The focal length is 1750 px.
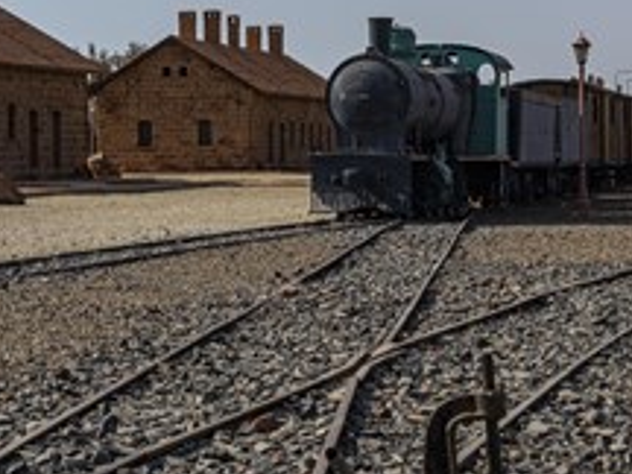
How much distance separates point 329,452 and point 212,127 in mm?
56458

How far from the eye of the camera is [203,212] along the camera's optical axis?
32.1 meters

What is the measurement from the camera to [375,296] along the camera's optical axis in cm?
1512

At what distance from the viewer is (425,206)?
2661 cm

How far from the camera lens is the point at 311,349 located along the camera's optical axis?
11624 millimetres

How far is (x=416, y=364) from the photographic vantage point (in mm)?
10891

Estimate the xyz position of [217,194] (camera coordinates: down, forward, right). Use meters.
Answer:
(-1.02, 41.80, -2.35)

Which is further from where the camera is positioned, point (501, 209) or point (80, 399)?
point (501, 209)

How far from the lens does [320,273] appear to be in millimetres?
17255

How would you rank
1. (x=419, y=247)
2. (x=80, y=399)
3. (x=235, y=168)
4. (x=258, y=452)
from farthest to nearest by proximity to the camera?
(x=235, y=168) → (x=419, y=247) → (x=80, y=399) → (x=258, y=452)

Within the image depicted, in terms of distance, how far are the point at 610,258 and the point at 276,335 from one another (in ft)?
25.7

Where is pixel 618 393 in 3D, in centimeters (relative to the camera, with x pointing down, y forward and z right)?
(87, 978, 169)

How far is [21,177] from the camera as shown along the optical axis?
49.6 meters

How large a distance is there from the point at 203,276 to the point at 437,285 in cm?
249

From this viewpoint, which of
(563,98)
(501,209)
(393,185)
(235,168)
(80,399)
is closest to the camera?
(80,399)

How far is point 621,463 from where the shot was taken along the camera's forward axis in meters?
7.71

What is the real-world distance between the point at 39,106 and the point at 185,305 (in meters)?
37.1

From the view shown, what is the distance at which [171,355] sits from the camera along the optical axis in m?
11.0

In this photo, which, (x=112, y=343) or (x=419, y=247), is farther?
(x=419, y=247)

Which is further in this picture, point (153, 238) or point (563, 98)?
point (563, 98)

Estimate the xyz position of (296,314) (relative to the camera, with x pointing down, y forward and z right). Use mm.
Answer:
(608, 13746, -150)

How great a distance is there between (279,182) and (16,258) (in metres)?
31.7

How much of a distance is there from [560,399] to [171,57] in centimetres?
5363
